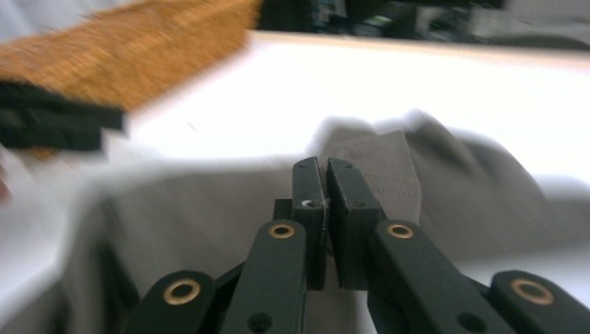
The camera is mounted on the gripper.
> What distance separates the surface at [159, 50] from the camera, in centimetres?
38.5 centimetres
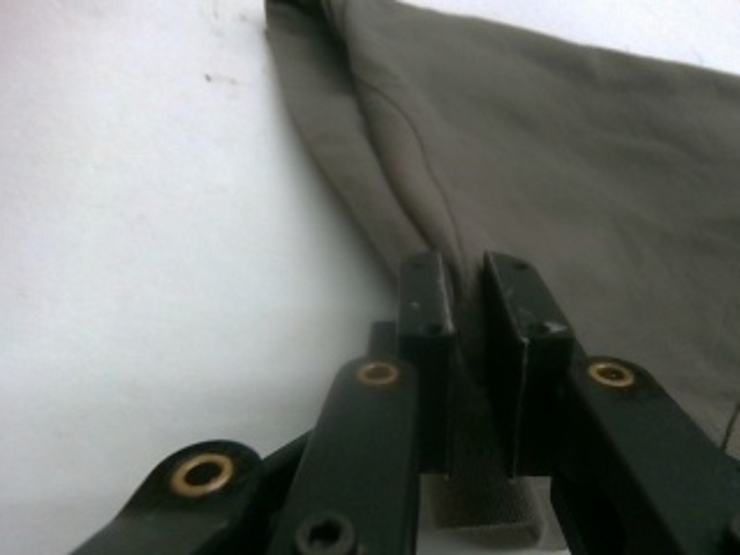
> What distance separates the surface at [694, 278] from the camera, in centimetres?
16.7 centimetres
